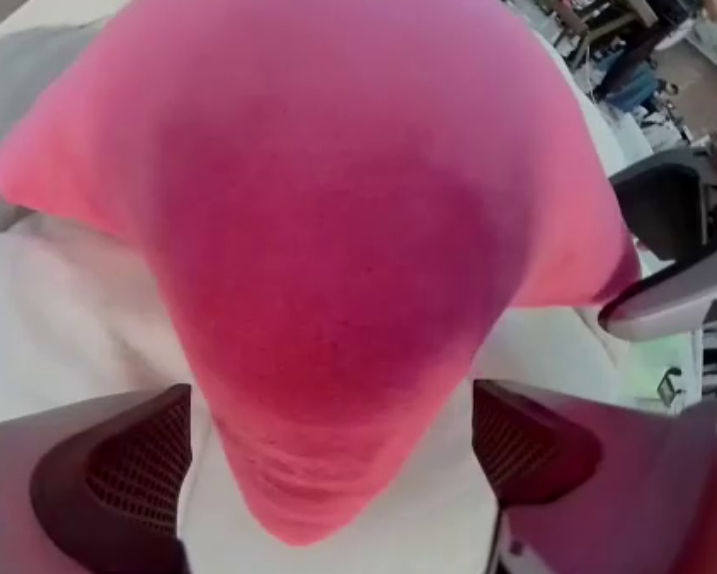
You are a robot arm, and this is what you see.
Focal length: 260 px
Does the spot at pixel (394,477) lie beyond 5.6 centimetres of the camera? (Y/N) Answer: Y.
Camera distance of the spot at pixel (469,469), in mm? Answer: 152 millimetres.
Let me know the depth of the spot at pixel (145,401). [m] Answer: 0.074 metres.
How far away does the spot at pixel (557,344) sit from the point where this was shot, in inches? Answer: 8.7 inches.
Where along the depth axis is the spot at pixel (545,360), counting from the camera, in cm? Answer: 20.9 centimetres.
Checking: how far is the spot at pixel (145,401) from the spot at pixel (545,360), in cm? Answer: 28.6 centimetres.
